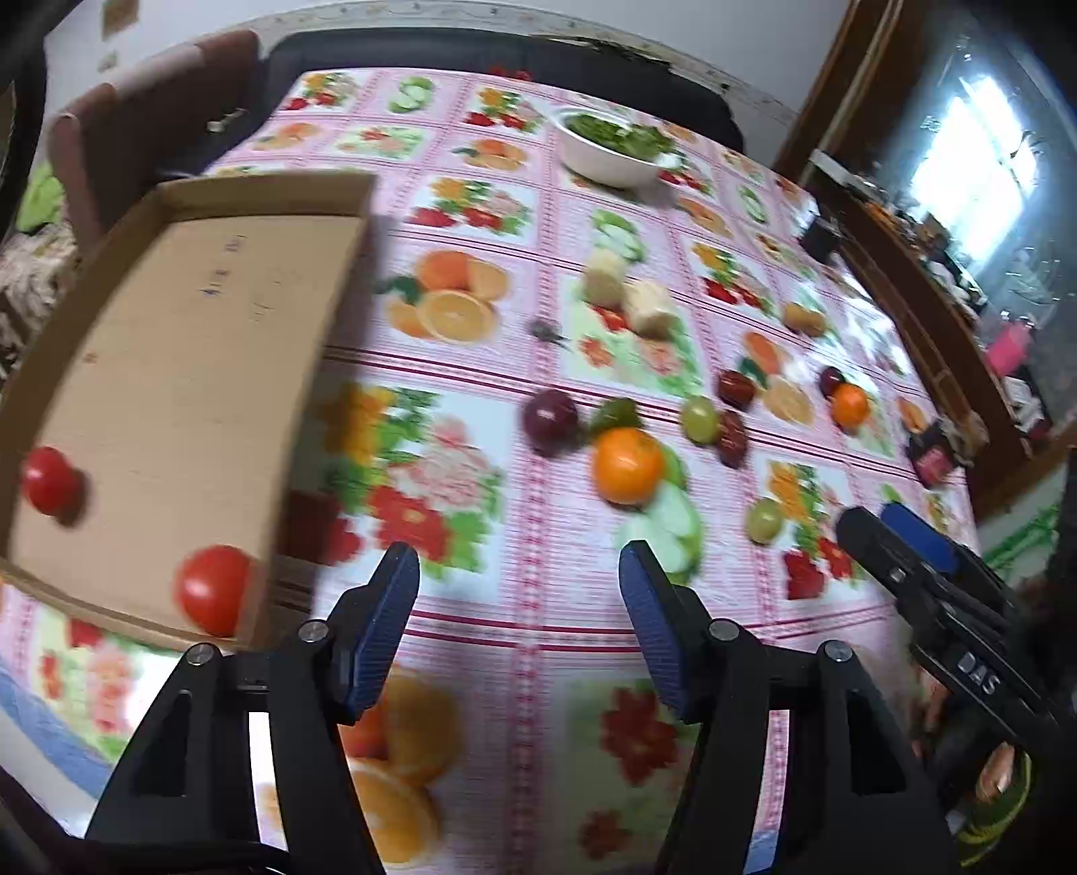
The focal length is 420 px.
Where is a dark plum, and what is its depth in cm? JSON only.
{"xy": [550, 421], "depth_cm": 18.0}
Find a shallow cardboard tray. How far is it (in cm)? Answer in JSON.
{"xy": [169, 377], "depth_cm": 15.9}
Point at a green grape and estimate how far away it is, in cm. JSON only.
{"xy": [701, 419], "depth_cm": 20.7}
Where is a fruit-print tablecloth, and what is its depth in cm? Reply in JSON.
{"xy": [512, 512], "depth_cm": 17.5}
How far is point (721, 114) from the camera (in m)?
1.06
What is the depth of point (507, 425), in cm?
19.8
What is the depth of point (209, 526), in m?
0.13
